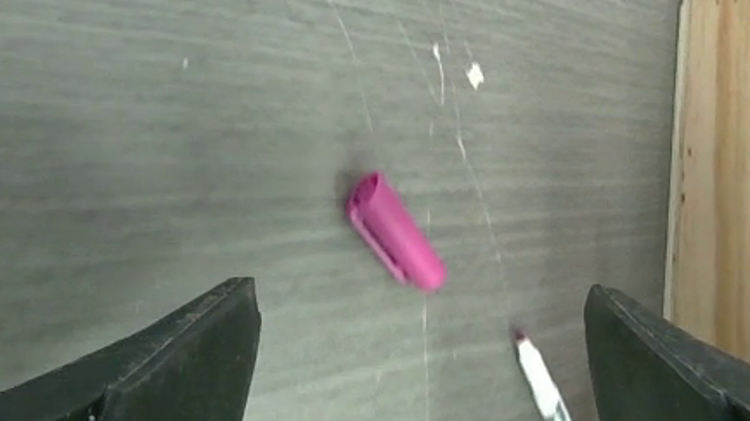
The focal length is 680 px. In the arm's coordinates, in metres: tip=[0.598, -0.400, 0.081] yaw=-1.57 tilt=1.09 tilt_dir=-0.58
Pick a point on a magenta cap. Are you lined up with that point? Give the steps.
Magenta cap: at (378, 213)
Where the gripper would land, going straight down: (293, 273)
Offset right in the image ≈ 0.021 m
Offset up in the image ≈ 0.015 m
Image right, in the arm's axes = (cos(yaw), sin(yaw)) = (cos(-1.57), sin(-1.57)) = (0.001, -1.000)
Image up, in the arm's axes = (-sin(yaw), cos(yaw)) = (1.000, 0.001)
Move = offset right · image right + offset up · image up = 0.021 · (0.001, -1.000) + 0.015 · (1.000, 0.001) = (0.015, -0.021) m
Goal = tip + move = (0.598, -0.400) + (0.015, -0.021) = (0.613, -0.421) m
Distance to move = √(0.015² + (-0.021)²) = 0.026 m
Lined up (within 0.02 m)? 0.026 ≥ 0.02, so no
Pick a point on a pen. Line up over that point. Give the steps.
Pen: at (546, 397)
Where the gripper would land, going straight down: (293, 273)
Offset right in the image ≈ 0.118 m
Offset up in the image ≈ -0.060 m
Image right, in the arm's axes = (cos(yaw), sin(yaw)) = (cos(-1.57), sin(-1.57)) = (0.001, -1.000)
Image up, in the arm's axes = (-sin(yaw), cos(yaw)) = (1.000, 0.001)
Move = offset right · image right + offset up · image up = 0.118 · (0.001, -1.000) + (-0.060) · (1.000, 0.001) = (-0.060, -0.118) m
Goal = tip + move = (0.598, -0.400) + (-0.060, -0.118) = (0.538, -0.518) m
Distance to move = √((-0.060)² + (-0.118)²) = 0.132 m
Lined up to begin with (within 0.02 m)? 0.132 ≥ 0.02, so no
